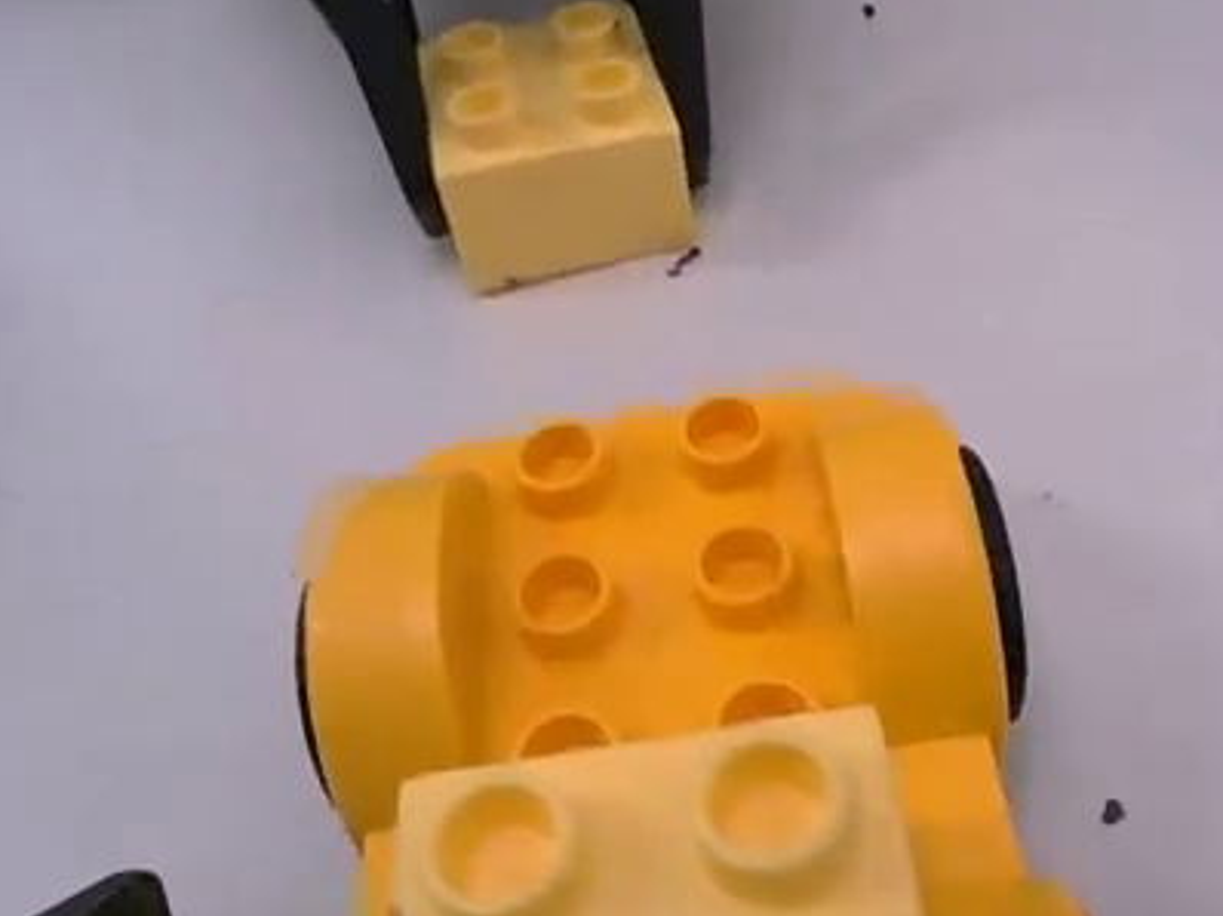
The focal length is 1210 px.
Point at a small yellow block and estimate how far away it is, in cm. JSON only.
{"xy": [560, 173], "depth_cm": 15.5}
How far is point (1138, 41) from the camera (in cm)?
19.1
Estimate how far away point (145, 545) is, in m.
0.15
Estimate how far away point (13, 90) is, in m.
0.22
